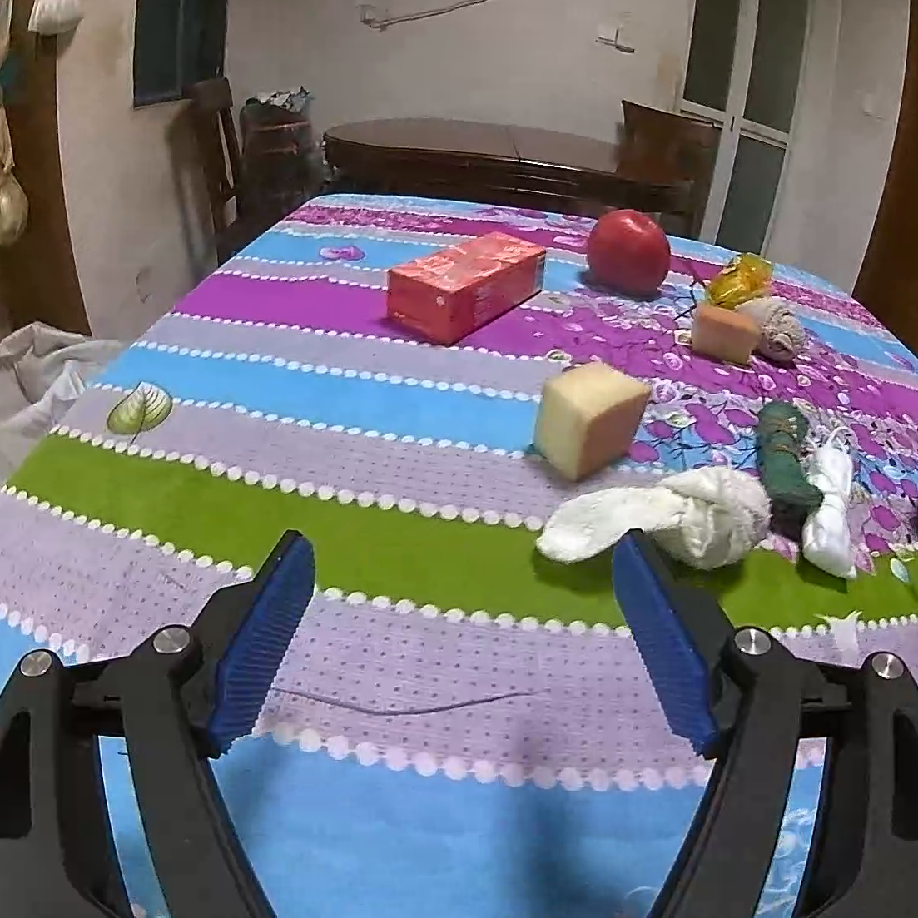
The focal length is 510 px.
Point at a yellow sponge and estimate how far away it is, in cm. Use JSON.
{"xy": [590, 419], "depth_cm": 22.6}
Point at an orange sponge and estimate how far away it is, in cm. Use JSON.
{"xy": [723, 332], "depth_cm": 34.8}
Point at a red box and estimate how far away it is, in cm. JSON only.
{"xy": [465, 286], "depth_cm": 33.1}
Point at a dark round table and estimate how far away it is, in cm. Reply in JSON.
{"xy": [490, 157], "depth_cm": 109.5}
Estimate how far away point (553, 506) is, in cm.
22.8
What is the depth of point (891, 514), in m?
0.23
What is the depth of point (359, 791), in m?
0.12
